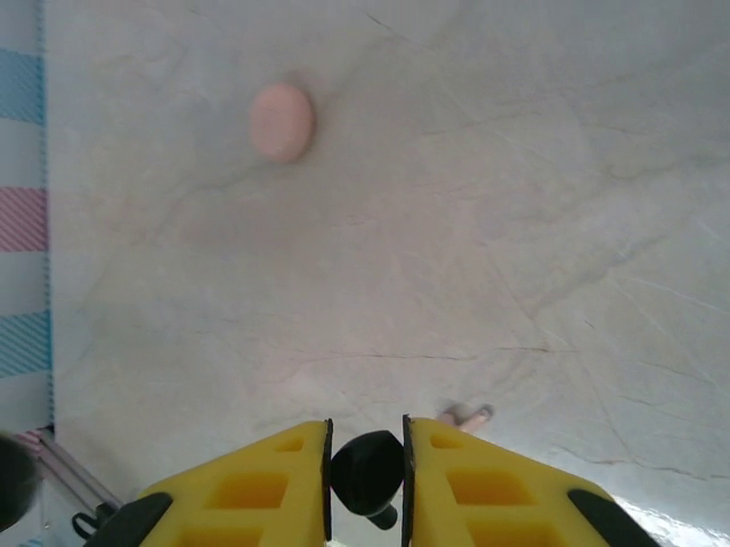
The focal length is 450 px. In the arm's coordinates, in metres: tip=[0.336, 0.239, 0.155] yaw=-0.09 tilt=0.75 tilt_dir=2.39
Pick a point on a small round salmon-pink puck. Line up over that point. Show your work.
Small round salmon-pink puck: pixel (282, 113)
Going straight down, the gripper lands at: (366, 443)
Offset right in the picture: about -0.152 m
Offset up in the picture: about 0.133 m
Picture right, in the arm's axes = (cos(yaw), sin(yaw)) = (cos(-0.09), sin(-0.09)) = (0.996, -0.090)
Picture up, in the arm's axes = (-sin(yaw), cos(yaw)) = (0.090, 0.996)
Move = offset right * picture right + offset up * picture up = -0.152 * (0.996, -0.090) + 0.133 * (0.090, 0.996) = (-0.139, 0.146) m
Goal = tip + move = (0.336, 0.239) + (-0.139, 0.146) = (0.197, 0.385) m
Distance to move = sqrt((-0.139)^2 + 0.146^2) = 0.202 m
Lined up to begin with (within 0.02 m)? 0.202 >= 0.02, so no
